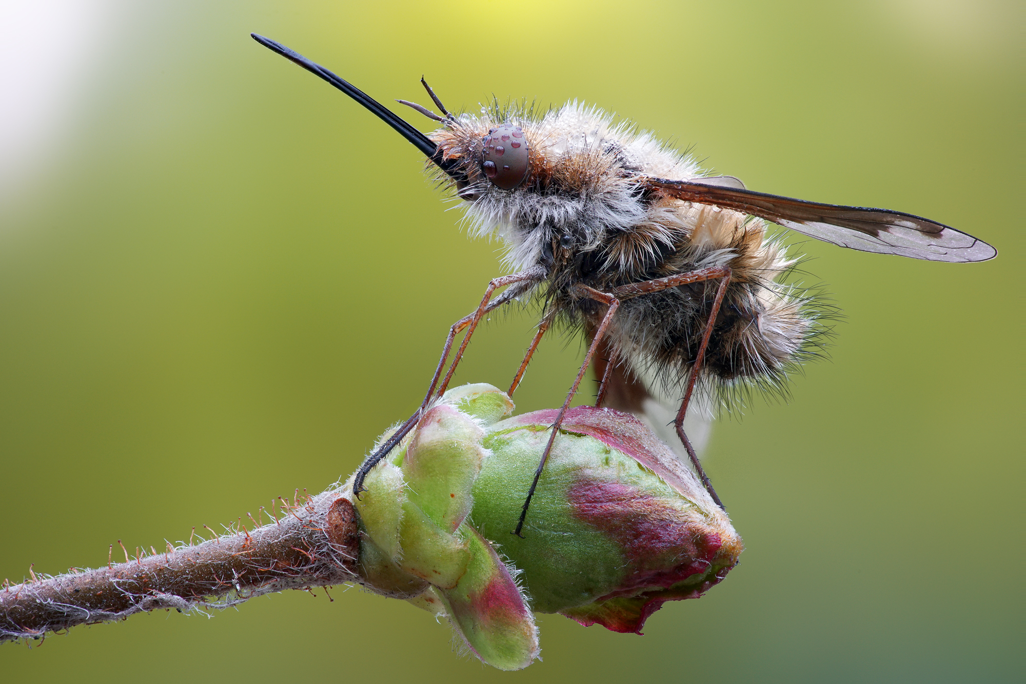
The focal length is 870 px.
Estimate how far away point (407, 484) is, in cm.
1.9
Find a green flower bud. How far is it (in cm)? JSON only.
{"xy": [571, 526], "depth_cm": 1.9}
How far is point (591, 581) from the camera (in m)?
0.02
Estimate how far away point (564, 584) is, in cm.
1.9
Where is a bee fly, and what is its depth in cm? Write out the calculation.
Position in the image: (637, 254)
Edge pixels: (257, 39), (991, 254)
Apparent size = √((991 - 257)² + (254 - 39)²) = 765 px
True size ≈ 2.0 cm
Depth = focal length · true size / apparent size = 870 · 2.0 / 765 = 2.3 cm
